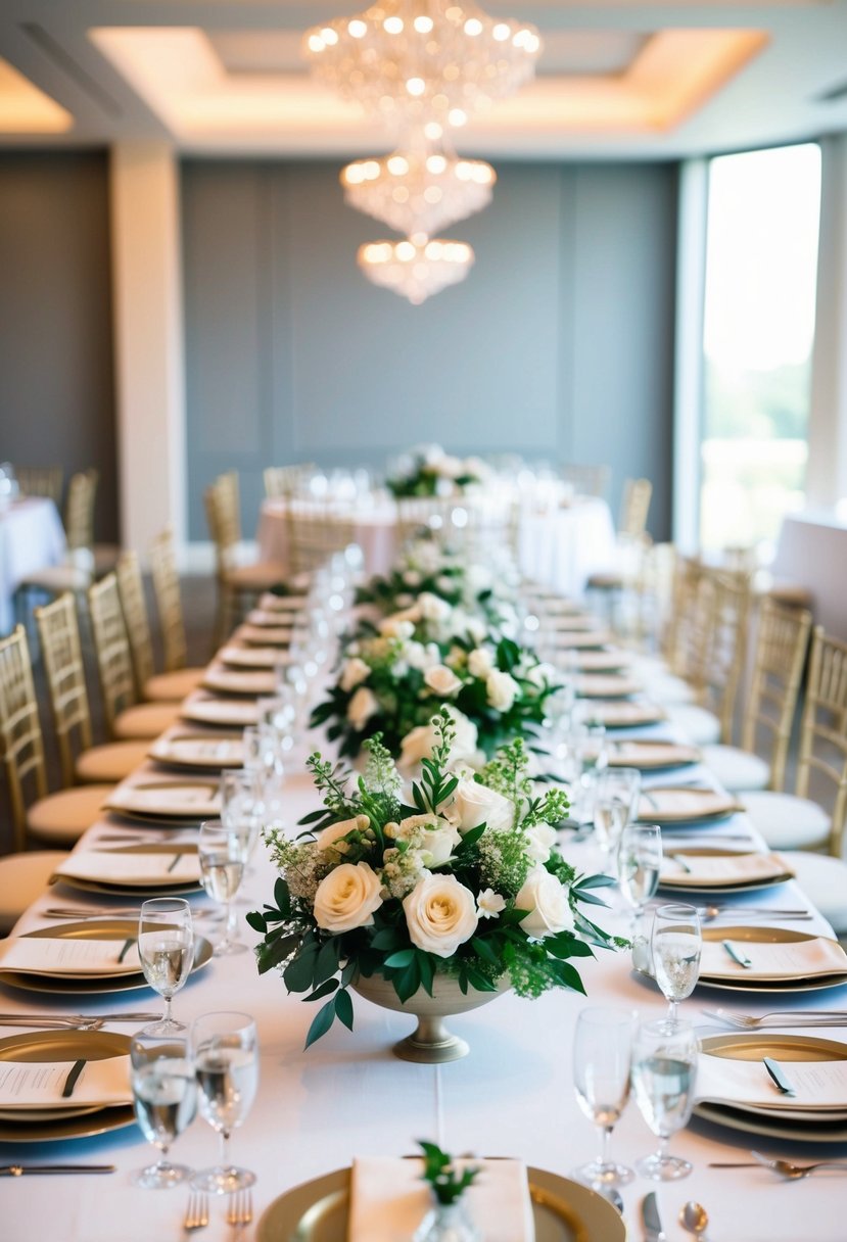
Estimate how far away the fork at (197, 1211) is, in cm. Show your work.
Opposite edges: (199, 1190), (190, 1233)
True size ≈ 4.4 cm
Size in pixels = √((199 − 190)² + (1233 − 1190)²) = 44 px
Focal length ≈ 1320 px
Distance from the camera = focal length × true size / size in pixels = 1320 × 4.4 / 44 = 132.0 cm
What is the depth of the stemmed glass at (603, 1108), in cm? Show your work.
Opposite edges: (607, 1005), (602, 1193)
True size ≈ 17.7 cm
Size in pixels = √((607 − 602)² + (1193 − 1005)²) = 188 px
Distance from the camera = focal length × true size / size in pixels = 1320 × 17.7 / 188 = 124.3 cm
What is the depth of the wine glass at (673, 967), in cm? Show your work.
Opposite edges: (673, 904), (673, 1030)
True size ≈ 15.3 cm
Size in pixels = 1030 − 904 = 126 px
Distance from the camera = focal length × true size / size in pixels = 1320 × 15.3 / 126 = 160.3 cm
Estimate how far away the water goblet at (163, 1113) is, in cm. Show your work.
Opposite edges: (162, 1038), (162, 1188)
True size ≈ 13.8 cm
Size in pixels = 1188 − 1038 = 150 px
Distance from the camera = focal length × true size / size in pixels = 1320 × 13.8 / 150 = 121.4 cm
